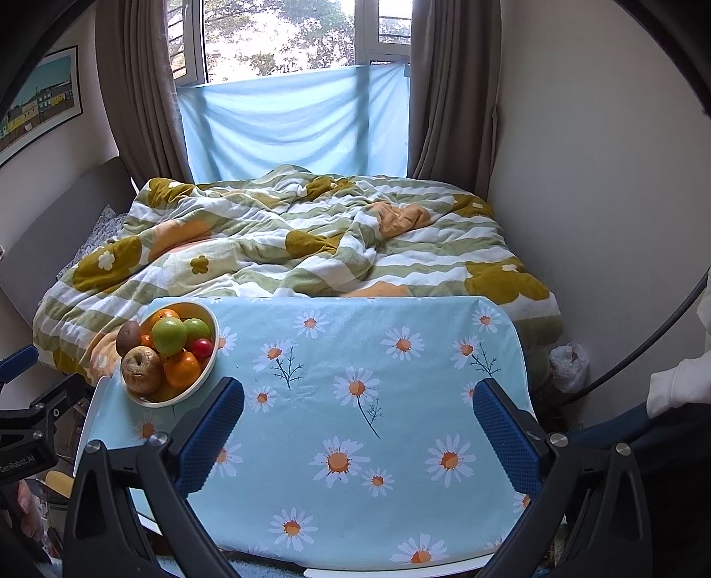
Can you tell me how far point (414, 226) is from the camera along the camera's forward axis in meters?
0.926

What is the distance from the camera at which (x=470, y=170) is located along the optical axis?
4.108 feet

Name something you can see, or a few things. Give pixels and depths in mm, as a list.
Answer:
- rumpled quilt (289, 249): 803 mm

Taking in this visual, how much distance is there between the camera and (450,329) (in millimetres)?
410

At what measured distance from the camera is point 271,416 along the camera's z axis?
1.044 ft

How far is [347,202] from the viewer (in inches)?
40.60

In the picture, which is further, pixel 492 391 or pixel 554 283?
pixel 554 283

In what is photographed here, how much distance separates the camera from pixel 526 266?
0.950 m

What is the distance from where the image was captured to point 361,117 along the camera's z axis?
1.220 m

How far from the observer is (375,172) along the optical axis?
145.9cm

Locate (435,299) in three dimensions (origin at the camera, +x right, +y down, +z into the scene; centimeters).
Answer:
(13.5, -0.8, 45.5)

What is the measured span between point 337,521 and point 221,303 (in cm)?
39.8

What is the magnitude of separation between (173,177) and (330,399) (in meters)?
1.585

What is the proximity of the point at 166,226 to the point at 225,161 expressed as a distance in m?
0.801

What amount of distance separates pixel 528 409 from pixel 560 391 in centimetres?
55.2

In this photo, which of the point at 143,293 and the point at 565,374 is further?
the point at 143,293

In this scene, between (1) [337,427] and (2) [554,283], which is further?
(2) [554,283]

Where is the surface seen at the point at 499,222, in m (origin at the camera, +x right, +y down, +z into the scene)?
(0.697, -0.395, 1.154)
